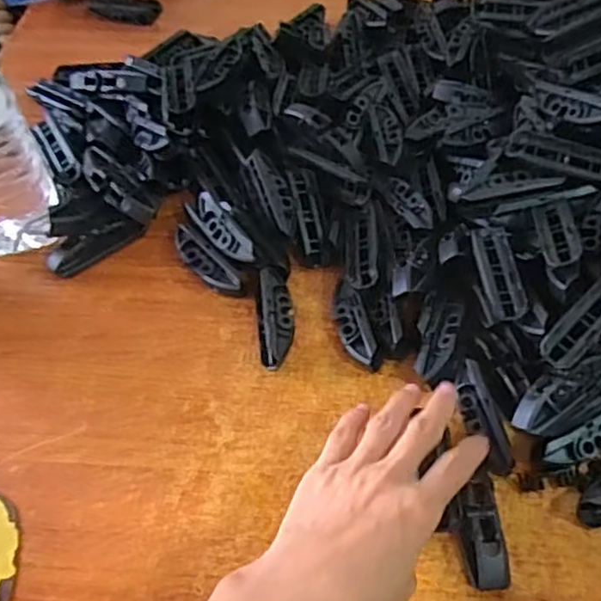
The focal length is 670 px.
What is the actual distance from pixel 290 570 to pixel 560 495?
0.17m

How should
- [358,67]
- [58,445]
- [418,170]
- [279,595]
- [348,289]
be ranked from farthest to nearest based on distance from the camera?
[358,67], [418,170], [348,289], [58,445], [279,595]

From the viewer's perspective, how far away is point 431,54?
595 mm

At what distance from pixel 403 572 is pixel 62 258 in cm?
32.2

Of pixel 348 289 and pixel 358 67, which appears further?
pixel 358 67

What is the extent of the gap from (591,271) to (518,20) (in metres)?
0.25

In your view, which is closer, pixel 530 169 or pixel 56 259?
pixel 530 169

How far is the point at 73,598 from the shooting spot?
13.43 inches

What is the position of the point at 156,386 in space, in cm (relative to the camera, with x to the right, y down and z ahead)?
(-8.9, 5.4, 42.0)

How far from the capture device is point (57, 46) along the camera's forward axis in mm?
704

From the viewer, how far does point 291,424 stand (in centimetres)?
39.9

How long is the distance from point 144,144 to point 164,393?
195mm

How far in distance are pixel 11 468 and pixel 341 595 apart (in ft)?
0.71

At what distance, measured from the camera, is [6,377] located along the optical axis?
1.426 feet

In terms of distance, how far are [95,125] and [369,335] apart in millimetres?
285

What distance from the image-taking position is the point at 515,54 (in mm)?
529

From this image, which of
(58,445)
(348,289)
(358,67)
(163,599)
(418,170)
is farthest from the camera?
(358,67)

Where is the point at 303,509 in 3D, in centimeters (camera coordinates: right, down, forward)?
(0.1, 9.7, 30.5)

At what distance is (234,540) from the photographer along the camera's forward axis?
0.36m

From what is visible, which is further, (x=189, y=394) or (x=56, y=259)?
(x=56, y=259)

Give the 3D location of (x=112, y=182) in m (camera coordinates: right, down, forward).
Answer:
(-0.132, -0.083, 0.488)

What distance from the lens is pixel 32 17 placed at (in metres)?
0.71

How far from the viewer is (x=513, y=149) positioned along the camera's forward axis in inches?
17.44
